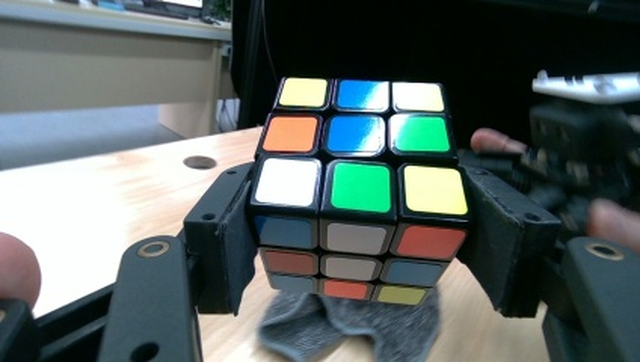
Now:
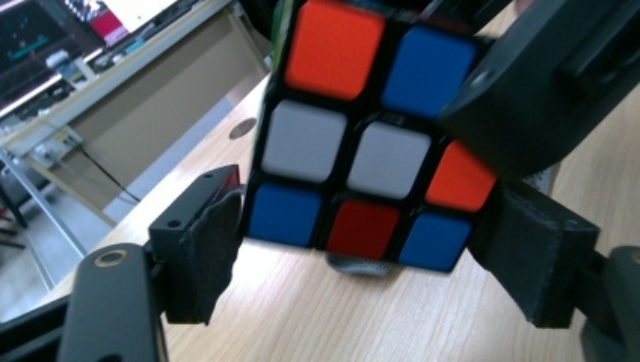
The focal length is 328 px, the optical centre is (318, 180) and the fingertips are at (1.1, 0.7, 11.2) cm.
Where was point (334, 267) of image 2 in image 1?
[260, 335]
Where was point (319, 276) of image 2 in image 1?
[239, 338]
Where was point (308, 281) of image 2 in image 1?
[226, 339]
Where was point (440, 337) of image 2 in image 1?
out of view
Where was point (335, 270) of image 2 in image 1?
[259, 338]
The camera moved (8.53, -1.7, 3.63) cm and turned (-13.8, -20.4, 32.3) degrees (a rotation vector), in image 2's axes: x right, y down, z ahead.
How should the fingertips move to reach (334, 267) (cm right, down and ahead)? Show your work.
Same point in image 1: (260, 335)
Lens distortion: small
Corrected for the turn = (260, 335) rotated by (13.8, 20.4, -32.3) degrees = (440, 229)
Parallax in x = 440 - 334 = 106 px
Pixels from centre = 440 - 318 = 122 px
Depth = (focal length × move right - pixels from centre × move ahead) / parallax = (328 × 8.53 - 122 × 3.63) / 106 = (2797.84 - 442.86) / 106 = 2354.98 / 106 = 22.2 cm
Right of the camera = (x - centre x) × depth / focal length = (334 - 318) × 22.2 / 328 = 1.1 cm
Down from the camera = (y - centre y) × depth / focal length = (267 - 180) × 22.2 / 328 = 5.9 cm
From the fingertips = (right, down, depth) - fingertips = (1.1, 5.9, 22.2) - (1.1, 0.7, 11.2) = (0.0, 5.2, 11.0) cm
If I closed now, would that point be between the fingertips? no
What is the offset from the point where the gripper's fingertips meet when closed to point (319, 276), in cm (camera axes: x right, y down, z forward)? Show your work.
Same point in image 1: (239, 338)
Lens distortion: small
Corrected for the turn = (239, 338) rotated by (13.8, 20.4, -32.3) degrees = (423, 239)
Parallax in x = 423 - 319 = 104 px
Pixels from centre = 423 - 318 = 105 px
Depth = (focal length × move right - pixels from centre × move ahead) / parallax = (328 × 8.53 - 105 × 3.63) / 104 = (2797.84 - 381.15) / 104 = 2416.69 / 104 = 23.2 cm
Right of the camera = (x - centre x) × depth / focal length = (319 - 318) × 23.2 / 328 = 0.1 cm
Down from the camera = (y - centre y) × depth / focal length = (276 - 180) × 23.2 / 328 = 6.8 cm
From the fingertips = (right, down, depth) - fingertips = (0.1, 6.8, 23.2) - (1.1, 0.7, 11.2) = (-1.0, 6.1, 12.0) cm
If I closed now, would that point be between the fingertips? no
